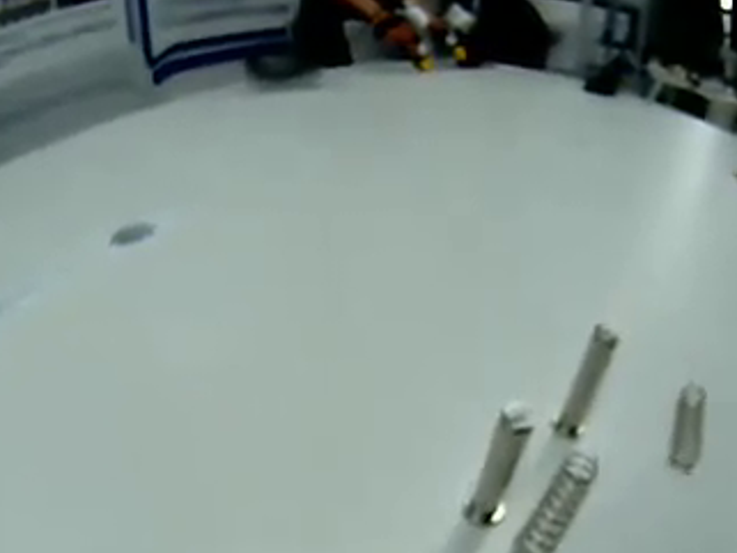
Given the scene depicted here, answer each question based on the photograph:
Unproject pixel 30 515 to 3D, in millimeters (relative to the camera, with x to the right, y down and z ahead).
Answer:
(-149, 97, 157)

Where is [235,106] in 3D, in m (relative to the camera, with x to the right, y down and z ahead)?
(-0.233, -0.317, 0.830)

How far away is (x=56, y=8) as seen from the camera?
4.752ft

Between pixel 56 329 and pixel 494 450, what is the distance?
0.274m

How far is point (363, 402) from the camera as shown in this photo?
22.3 centimetres

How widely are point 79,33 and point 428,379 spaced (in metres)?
2.109

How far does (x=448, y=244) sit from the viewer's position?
359mm

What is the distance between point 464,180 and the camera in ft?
1.593

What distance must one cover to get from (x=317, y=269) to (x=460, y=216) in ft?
0.472

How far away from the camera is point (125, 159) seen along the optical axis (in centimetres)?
58.4

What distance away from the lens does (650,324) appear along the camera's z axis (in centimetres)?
28.5

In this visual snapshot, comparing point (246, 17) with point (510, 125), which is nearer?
point (510, 125)

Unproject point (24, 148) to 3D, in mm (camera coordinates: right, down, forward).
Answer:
(-632, -278, 733)

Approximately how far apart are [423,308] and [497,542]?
0.498ft

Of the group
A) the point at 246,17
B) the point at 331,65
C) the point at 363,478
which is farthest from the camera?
the point at 246,17

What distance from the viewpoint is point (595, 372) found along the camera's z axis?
18.6 cm

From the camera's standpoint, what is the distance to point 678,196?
1.730 ft

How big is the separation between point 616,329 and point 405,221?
0.184m

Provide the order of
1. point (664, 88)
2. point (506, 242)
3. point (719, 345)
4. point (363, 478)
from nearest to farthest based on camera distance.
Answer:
point (363, 478)
point (719, 345)
point (506, 242)
point (664, 88)

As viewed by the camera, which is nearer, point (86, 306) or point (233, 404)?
point (233, 404)

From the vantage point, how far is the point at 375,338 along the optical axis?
26.4 centimetres

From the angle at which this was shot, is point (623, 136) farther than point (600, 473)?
Yes

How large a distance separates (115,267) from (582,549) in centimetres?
34.7
